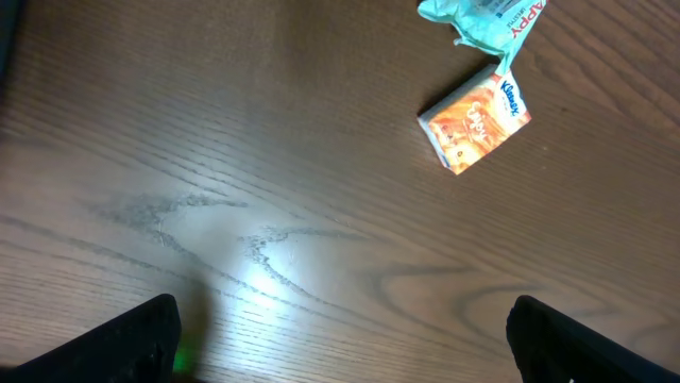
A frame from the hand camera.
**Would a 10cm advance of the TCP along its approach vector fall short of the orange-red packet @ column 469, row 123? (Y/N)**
Y.

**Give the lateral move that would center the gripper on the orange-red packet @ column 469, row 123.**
9.5cm to the right.

